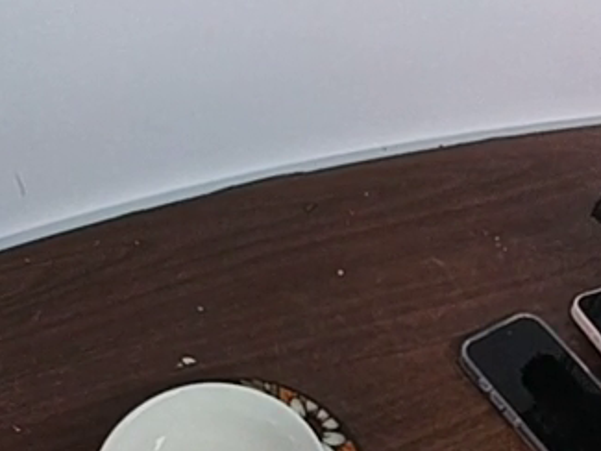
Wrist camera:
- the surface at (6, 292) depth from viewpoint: 46.5 cm.
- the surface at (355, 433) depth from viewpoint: 37.2 cm.
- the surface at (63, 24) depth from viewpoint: 44.9 cm.
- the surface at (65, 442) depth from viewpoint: 36.4 cm.
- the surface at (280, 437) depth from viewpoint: 30.3 cm.
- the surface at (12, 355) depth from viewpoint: 41.7 cm.
